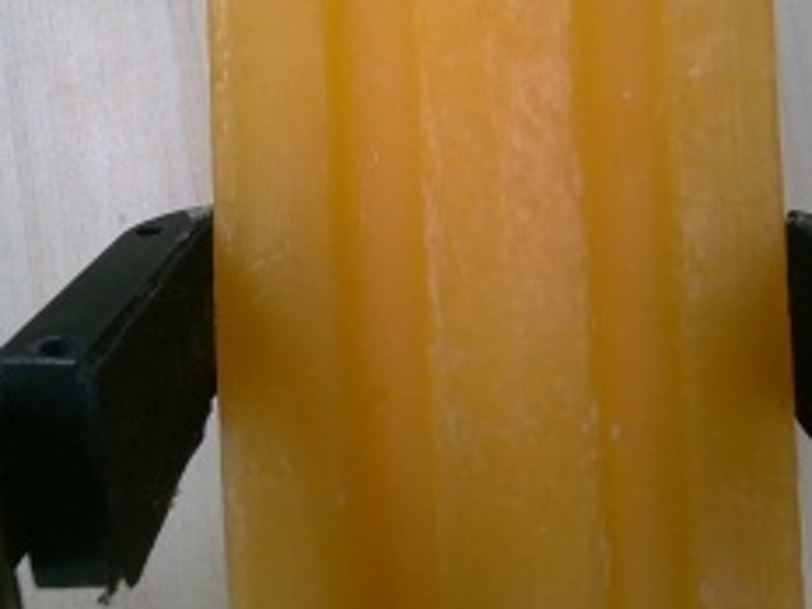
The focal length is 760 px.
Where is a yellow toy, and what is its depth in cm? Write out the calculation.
Position in the image: (498, 232)
Opposite edges: (215, 242), (781, 224)
Apparent size = sqrt((781 - 215)^2 + (242 - 224)^2) = 566 px
Actual size ≈ 6.2 cm
Distance = focal length * actual size / apparent size = 760 * 6.2 / 566 = 8.3 cm
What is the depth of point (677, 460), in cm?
8.0
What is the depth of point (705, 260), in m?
0.081
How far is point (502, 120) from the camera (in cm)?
8.0
